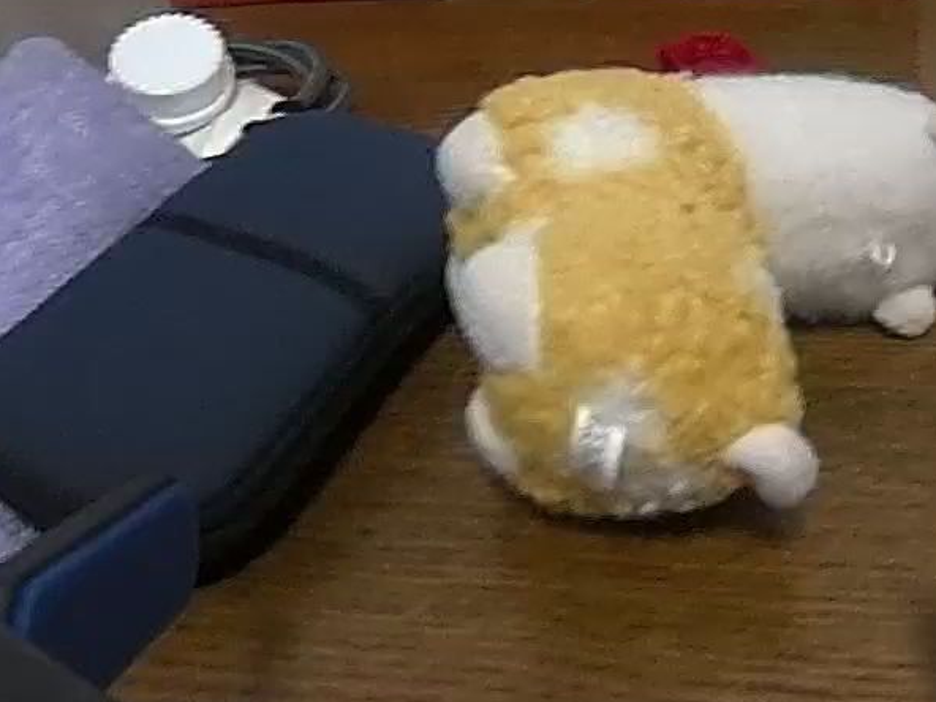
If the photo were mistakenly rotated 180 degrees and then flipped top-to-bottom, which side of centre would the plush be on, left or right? left
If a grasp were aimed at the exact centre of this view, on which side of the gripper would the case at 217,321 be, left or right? left
